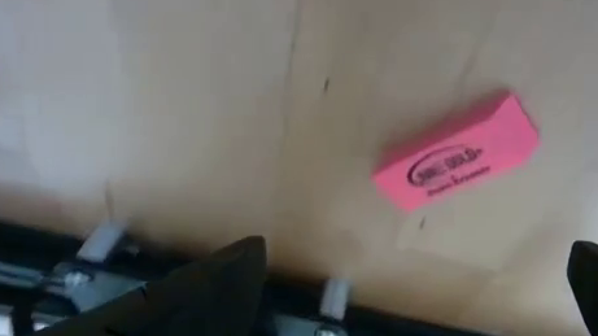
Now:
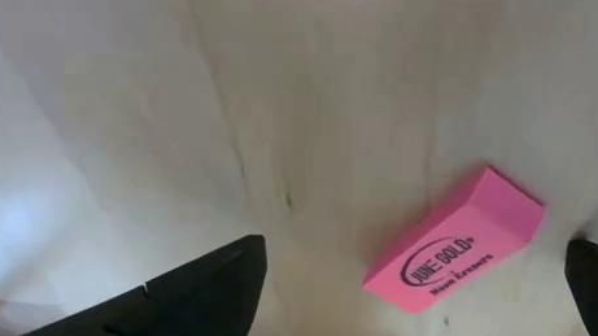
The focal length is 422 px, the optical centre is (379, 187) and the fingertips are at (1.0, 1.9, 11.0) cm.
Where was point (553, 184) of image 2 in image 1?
[553, 118]
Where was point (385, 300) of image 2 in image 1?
[384, 194]
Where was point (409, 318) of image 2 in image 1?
[391, 217]
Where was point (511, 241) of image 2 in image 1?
[512, 158]
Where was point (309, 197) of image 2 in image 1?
[341, 88]
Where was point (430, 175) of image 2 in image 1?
[461, 92]
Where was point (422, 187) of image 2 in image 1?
[450, 100]
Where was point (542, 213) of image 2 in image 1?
[538, 139]
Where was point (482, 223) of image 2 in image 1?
[494, 139]
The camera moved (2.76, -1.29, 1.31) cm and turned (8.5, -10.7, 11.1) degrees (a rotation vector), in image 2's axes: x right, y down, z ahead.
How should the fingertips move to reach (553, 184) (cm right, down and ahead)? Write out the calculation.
Match in image 1: (553, 118)
Lens distortion: small
With the camera's turn undone = (553, 118) rotated by (-8.5, 10.7, -11.1) degrees = (636, 135)
Parallax in x = 636 − 553 = 83 px
Pixels from centre = 636 − 379 = 257 px
Depth = (focal length × move right − pixels from centre × move ahead) / parallax = (422 × 2.76 − 257 × 1.31) / 83 = (1164.72 − 336.67) / 83 = 828.05 / 83 = 10.0 cm
Right of the camera = (x − centre x) × depth / focal length = (553 − 379) × 10.0 / 422 = 4.1 cm
Down from the camera = (y − centre y) × depth / focal length = (184 − 187) × 10.0 / 422 = -0.1 cm
From the fingertips = (right, down, depth) − fingertips = (4.1, -0.1, 10.0) − (1.0, 1.9, 11.0) = (3.1, -2.0, -1.0) cm
Between the fingers? no
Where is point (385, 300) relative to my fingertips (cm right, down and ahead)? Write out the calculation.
Match in image 1: (384, 194)
Lens distortion: small
With the camera's turn undone = (384, 194) rotated by (-8.5, 10.7, -11.1) degrees = (472, 249)
Parallax in x = 472 − 385 = 87 px
Pixels from centre = 472 − 379 = 93 px
Depth = (focal length × move right − pixels from centre × move ahead) / parallax = (422 × 2.76 − 93 × 1.31) / 87 = (1164.72 − 121.83) / 87 = 1042.89 / 87 = 12.0 cm
Right of the camera = (x − centre x) × depth / focal length = (385 − 379) × 12.0 / 422 = 0.2 cm
Down from the camera = (y − centre y) × depth / focal length = (300 − 187) × 12.0 / 422 = 3.2 cm
From the fingertips = (right, down, depth) − fingertips = (0.2, 3.2, 12.0) − (1.0, 1.9, 11.0) = (-0.8, 1.3, 1.0) cm
Between the fingers? maybe
